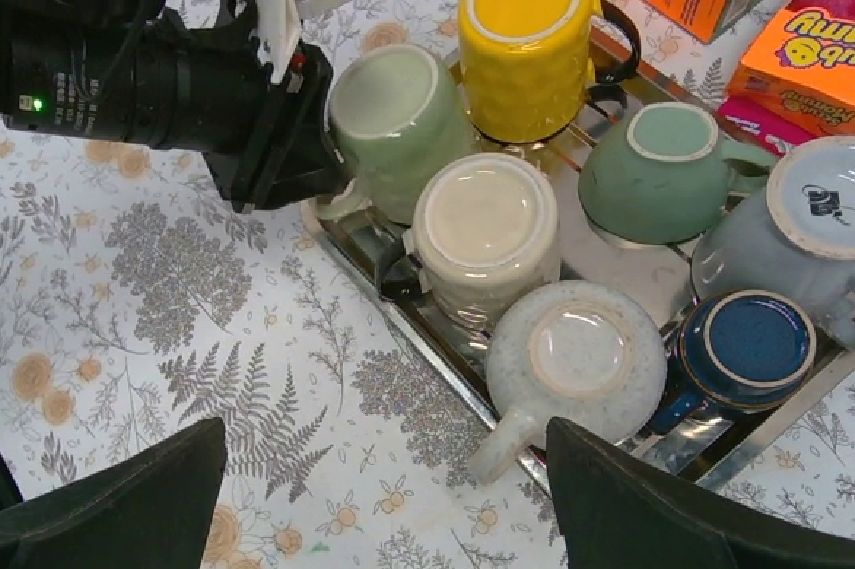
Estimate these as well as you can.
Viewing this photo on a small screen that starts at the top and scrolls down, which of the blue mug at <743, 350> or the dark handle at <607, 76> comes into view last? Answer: the blue mug
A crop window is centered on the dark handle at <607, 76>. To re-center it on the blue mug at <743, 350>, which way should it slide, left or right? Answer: right
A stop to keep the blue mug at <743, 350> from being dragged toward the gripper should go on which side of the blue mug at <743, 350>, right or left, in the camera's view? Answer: left
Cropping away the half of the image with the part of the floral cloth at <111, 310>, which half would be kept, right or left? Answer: right
